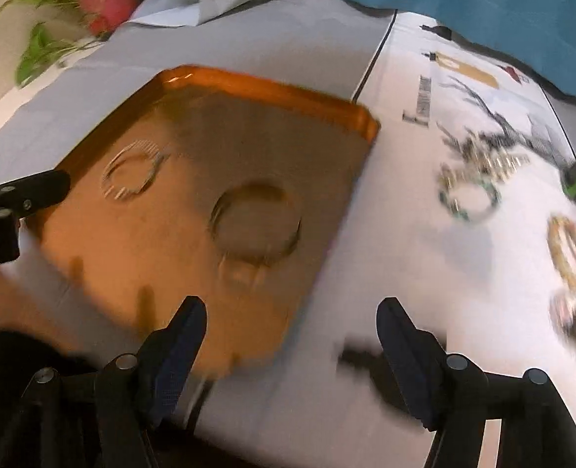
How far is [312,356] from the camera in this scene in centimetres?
15.9

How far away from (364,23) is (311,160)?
39.8 cm

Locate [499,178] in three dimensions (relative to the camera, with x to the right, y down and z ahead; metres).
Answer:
(0.202, -0.050, 0.235)

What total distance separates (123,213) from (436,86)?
0.38m

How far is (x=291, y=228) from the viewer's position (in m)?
0.20

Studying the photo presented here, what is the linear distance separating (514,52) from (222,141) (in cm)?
54.4

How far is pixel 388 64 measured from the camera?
347 millimetres

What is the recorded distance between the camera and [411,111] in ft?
0.93

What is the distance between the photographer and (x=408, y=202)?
21.6cm

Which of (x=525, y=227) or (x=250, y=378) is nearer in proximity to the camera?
(x=250, y=378)

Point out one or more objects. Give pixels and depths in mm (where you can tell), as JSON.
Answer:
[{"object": "thin metal bangle", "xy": [255, 226]}, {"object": "green-beaded bracelet", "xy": [469, 196]}, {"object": "white printed runner", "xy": [388, 201], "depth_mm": 217}, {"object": "orange tray", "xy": [269, 92], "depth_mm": 286}, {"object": "gold bracelet", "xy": [573, 250]}]

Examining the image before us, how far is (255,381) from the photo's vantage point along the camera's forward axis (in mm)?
151

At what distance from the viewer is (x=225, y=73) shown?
0.29m

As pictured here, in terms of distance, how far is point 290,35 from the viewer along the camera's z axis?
394 mm

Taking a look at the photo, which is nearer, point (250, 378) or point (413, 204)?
point (250, 378)

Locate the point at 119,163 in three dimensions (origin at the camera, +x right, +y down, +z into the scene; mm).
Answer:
(-152, -62, 239)

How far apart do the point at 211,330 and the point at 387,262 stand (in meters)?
0.12

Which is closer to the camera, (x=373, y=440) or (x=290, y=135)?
(x=373, y=440)
